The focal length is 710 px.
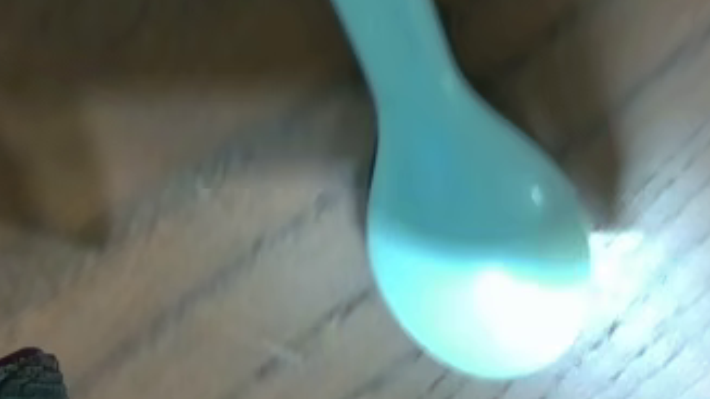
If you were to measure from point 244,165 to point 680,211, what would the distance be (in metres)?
0.072

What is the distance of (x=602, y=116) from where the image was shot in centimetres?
10.7

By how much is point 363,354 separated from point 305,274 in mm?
20

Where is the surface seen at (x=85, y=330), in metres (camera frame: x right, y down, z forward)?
(-0.046, 0.023, 0.125)

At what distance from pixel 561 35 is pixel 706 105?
26 mm

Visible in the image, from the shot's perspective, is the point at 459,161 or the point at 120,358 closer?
the point at 459,161

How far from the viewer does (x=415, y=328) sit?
0.380 ft

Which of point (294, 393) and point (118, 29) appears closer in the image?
point (118, 29)

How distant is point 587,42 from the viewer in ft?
0.334

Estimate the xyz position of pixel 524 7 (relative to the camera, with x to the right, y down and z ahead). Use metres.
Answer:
(0.025, -0.028, 0.100)

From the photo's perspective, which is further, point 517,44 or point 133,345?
point 133,345

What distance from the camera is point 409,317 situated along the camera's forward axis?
0.114m

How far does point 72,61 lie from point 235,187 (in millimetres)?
30

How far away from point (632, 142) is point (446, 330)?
4.2 cm

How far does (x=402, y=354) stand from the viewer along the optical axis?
127 millimetres

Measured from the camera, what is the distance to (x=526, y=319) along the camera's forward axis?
0.113 metres

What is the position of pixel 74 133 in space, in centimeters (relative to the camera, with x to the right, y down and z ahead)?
(-4.2, -1.0, 10.9)

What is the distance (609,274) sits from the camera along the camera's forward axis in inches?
4.71

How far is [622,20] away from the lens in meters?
0.100

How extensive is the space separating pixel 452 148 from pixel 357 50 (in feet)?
0.066

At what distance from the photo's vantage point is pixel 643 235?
11.6 cm
